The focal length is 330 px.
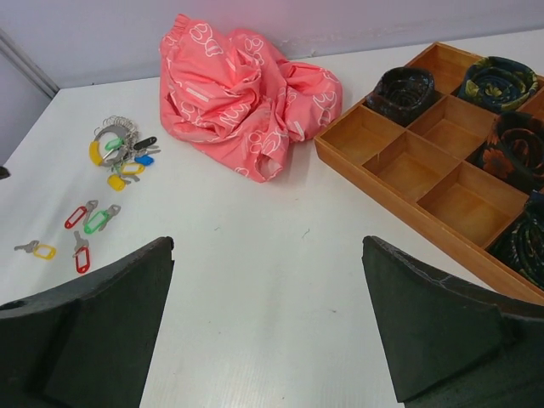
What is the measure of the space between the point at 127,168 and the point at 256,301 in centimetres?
37.8

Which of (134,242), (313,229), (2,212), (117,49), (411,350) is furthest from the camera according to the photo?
(117,49)

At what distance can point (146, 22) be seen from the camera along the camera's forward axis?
686 mm

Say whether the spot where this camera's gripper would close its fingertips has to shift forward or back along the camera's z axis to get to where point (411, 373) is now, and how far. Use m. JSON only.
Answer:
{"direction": "back", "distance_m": 0.051}

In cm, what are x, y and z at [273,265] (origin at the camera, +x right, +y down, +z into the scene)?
(0.2, 8.0, 44.2)

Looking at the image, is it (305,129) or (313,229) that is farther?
(305,129)

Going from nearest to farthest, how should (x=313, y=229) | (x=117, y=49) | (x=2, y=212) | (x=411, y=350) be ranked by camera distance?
1. (x=411, y=350)
2. (x=313, y=229)
3. (x=2, y=212)
4. (x=117, y=49)

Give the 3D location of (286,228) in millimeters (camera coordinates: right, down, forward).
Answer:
(21, 32, 466)

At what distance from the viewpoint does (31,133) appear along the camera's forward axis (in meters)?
0.795

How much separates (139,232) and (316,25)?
1.624ft

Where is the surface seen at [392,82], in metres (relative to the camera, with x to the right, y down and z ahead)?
(0.175, -0.179, 0.479)

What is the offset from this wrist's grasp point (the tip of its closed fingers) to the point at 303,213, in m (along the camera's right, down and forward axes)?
(0.047, -0.004, 0.322)

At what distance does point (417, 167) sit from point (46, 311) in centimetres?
46.4

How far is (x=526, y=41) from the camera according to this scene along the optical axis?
1.727 feet

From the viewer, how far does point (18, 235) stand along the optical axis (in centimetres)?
61.0

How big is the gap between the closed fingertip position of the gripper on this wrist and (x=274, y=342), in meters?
0.280

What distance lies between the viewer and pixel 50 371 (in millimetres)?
67

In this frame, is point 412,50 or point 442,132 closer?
point 442,132

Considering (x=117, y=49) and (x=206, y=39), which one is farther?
(x=117, y=49)

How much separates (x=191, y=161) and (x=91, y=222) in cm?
20.4

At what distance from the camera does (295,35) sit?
25.53 inches

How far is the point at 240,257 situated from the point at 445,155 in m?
0.297

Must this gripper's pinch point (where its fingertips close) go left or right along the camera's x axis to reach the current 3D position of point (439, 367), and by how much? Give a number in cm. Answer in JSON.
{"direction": "right", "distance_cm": 4.4}

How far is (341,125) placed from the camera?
1.594 feet

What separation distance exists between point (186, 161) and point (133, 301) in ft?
1.682

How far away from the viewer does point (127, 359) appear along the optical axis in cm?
10.0

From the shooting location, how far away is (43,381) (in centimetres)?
6.6
